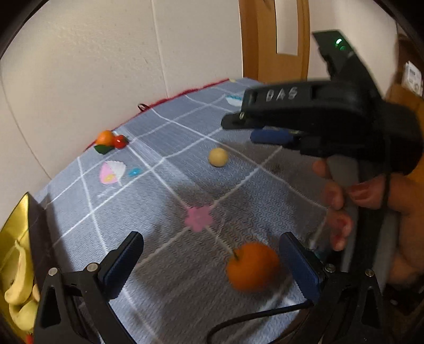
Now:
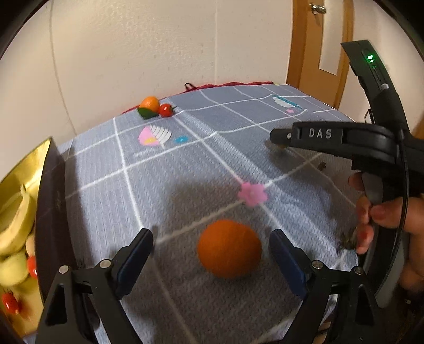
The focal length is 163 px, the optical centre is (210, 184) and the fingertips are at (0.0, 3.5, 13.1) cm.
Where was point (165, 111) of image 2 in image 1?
[118, 143]
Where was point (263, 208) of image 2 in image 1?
[208, 231]
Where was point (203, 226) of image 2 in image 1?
[157, 256]
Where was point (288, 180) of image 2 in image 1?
[235, 195]
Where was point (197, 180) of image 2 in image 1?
[149, 213]
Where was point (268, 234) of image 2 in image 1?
[215, 256]
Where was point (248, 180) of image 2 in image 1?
[194, 205]
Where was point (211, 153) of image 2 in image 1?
[161, 182]
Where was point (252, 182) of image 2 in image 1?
[197, 206]
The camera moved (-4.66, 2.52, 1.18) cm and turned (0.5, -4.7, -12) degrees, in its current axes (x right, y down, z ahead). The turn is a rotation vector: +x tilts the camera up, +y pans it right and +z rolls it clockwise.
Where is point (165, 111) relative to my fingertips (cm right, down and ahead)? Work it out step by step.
In image 1: (118, 143)
Lens distortion: too large to triangulate
Depth ≈ 25.8 cm
Right of the camera ≈ -7.9 cm
Down from the camera ≈ -12.9 cm
Offset = (right, down, depth) − fingertips = (-7.9, -12.9, 25.8) − (0.0, 3.5, 13.1) = (-7.9, -16.4, 12.7) cm
Is that point where the fingertips would close? no
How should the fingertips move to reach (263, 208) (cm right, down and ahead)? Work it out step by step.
In image 1: (208, 231)
Lens distortion: small
Without the rotation = (208, 231) rotated by (-0.5, 4.7, 12) degrees = (211, 232)
Shift in x = 211 − 263 = -52 px
Pixels from centre = 211 − 210 = 1 px
Depth = (focal length × move right − pixels from centre × move ahead) / shift = (163 × (-4.66) − 1 × 1.18) / (-52) = (-759.58 − 1.18) / (-52) = -760.76 / (-52) = 14.6 cm
Right of the camera ≈ 4.9 cm
Down from the camera ≈ 2.2 cm
Offset = (right, down, depth) − fingertips = (4.9, 2.2, 14.6) − (0.0, 3.5, 13.1) = (4.9, -1.3, 1.5) cm
Is that point where the fingertips would close? no
